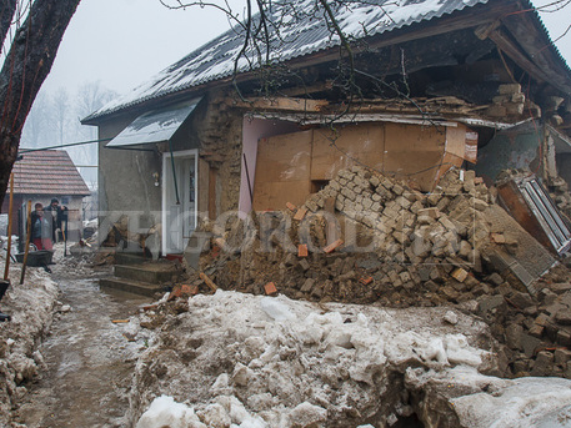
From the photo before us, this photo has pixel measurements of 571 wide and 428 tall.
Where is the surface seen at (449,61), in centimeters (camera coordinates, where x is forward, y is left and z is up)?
(636, -233, 218)

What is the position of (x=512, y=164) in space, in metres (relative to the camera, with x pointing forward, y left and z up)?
(8.54, -4.35, 0.95)

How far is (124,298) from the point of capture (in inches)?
291

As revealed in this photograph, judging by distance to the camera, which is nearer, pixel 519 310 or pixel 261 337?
pixel 261 337

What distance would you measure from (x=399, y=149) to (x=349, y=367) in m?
3.90

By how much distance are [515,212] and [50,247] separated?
10.3 m

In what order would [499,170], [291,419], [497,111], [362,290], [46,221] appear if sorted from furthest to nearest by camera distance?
[46,221]
[499,170]
[497,111]
[362,290]
[291,419]

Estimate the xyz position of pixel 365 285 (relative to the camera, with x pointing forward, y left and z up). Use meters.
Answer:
(5.16, -0.95, -0.87)

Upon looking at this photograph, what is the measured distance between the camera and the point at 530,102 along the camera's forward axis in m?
7.72

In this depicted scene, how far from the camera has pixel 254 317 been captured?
3.97 meters

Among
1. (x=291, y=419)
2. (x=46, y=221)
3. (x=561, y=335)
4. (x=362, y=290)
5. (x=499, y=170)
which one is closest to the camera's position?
(x=291, y=419)

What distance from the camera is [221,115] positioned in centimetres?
803

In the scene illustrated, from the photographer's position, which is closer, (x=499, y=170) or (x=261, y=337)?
(x=261, y=337)

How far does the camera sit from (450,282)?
4966 mm

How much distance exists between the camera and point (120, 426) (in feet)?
10.4

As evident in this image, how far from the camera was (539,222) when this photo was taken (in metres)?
6.55

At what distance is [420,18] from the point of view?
5.85 m

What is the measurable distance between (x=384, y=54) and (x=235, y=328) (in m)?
4.99

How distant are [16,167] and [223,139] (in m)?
13.8

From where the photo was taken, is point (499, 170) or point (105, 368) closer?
point (105, 368)

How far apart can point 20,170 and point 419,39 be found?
1767 cm

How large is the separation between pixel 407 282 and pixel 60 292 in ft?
20.5

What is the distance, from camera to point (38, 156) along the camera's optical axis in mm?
19977
